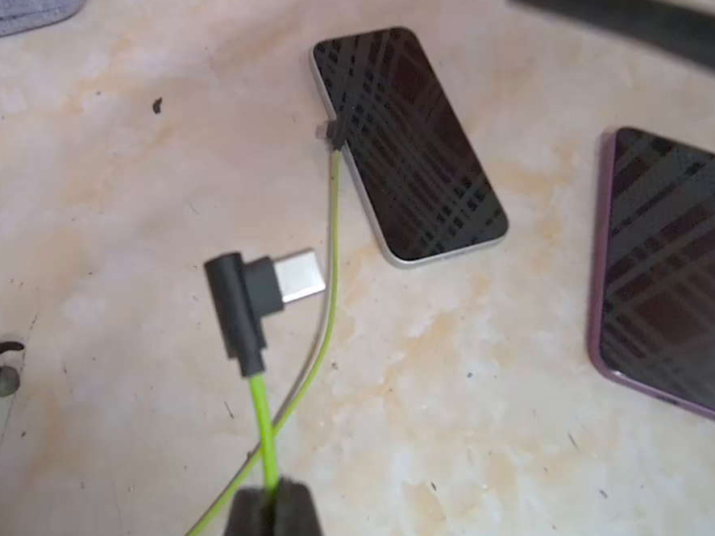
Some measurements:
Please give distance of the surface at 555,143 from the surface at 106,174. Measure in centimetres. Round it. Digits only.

26

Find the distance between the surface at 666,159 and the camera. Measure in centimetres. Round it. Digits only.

35

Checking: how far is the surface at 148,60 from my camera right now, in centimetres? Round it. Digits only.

31

